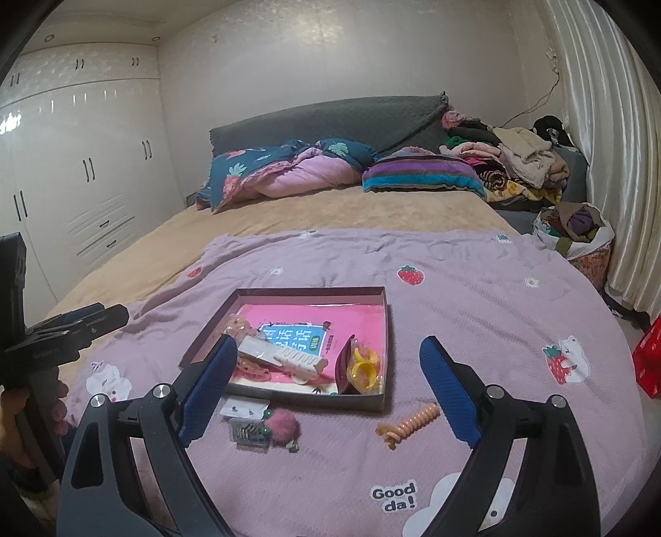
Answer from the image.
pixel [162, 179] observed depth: 2273 mm.
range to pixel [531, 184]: 1171 mm.
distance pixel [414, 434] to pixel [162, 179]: 3092 mm.
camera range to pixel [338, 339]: 396 mm.
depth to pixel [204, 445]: 242 mm.
